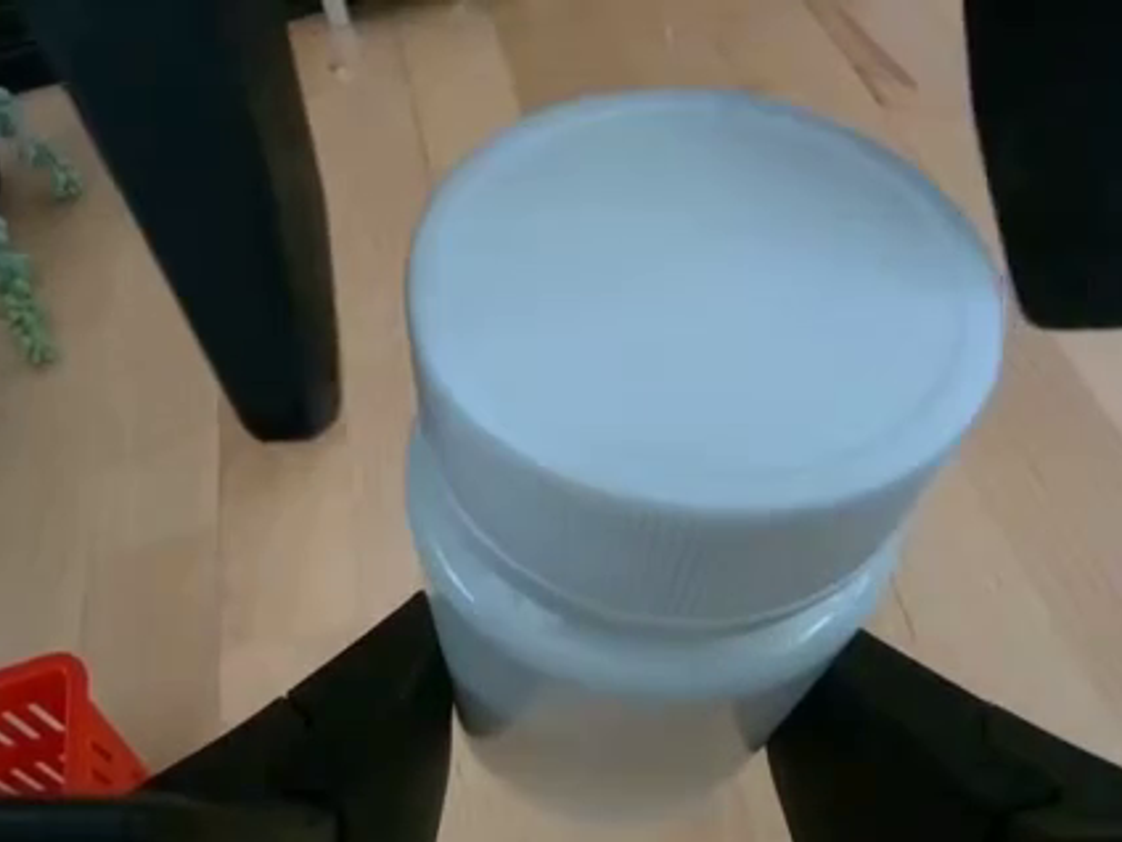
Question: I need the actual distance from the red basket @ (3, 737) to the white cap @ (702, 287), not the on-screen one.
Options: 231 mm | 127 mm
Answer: 231 mm

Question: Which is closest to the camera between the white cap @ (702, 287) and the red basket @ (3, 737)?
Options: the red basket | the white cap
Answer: the white cap

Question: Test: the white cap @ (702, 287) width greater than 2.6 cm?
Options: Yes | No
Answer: Yes

